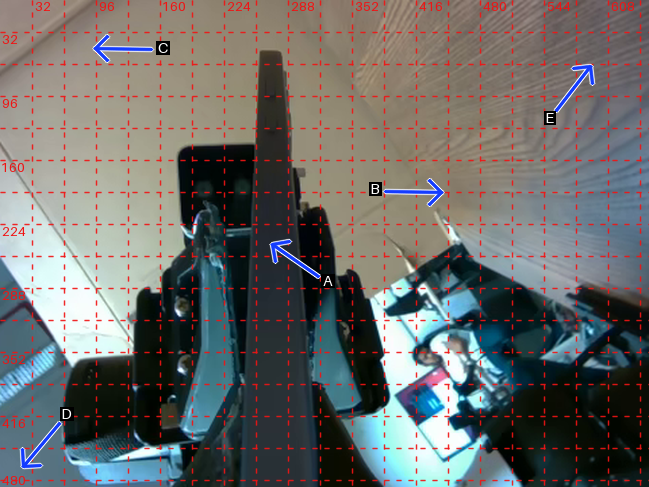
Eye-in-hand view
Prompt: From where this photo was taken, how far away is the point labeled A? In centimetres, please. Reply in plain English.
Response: Along the camera's viewing axis, the point labeled A is 8.5 cm out.

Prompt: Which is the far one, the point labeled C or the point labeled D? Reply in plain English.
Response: Between the point labeled D and the point labeled C, the one that lies farther from the camera is the point labeled D.

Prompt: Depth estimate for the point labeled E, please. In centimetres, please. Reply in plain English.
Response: The point labeled E appears at a camera distance of 25.4 cm.

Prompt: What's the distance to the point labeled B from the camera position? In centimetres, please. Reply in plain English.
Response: From where the picture was taken, the point labeled B is about 65.8 cm away.

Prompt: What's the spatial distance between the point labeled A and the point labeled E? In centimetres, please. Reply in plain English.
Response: The straight-line distance between the point labeled A and the point labeled E is 25.2 cm.

